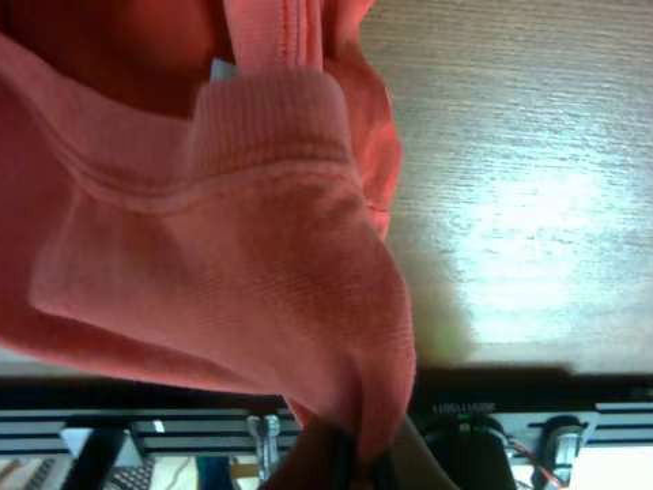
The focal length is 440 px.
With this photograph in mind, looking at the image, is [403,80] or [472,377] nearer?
[403,80]

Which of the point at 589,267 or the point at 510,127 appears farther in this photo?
the point at 589,267

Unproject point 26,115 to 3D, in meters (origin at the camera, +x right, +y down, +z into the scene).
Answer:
(-0.128, -0.056, 0.197)

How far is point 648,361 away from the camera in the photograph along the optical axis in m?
0.305

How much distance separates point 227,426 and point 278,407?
3.9cm

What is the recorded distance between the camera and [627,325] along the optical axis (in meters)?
0.284

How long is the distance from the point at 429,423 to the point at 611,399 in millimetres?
140

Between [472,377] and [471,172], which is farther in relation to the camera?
[472,377]

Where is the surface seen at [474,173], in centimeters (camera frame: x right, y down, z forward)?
(7.6, -3.7, 22.1)

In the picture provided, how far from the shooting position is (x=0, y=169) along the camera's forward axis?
203 millimetres

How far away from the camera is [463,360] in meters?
0.304

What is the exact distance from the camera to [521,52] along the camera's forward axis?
187 mm

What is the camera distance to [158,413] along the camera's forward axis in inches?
12.23

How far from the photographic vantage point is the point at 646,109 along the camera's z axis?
0.657ft

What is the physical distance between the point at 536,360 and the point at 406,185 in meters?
0.175

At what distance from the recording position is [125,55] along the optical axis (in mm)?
189

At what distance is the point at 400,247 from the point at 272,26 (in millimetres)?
134
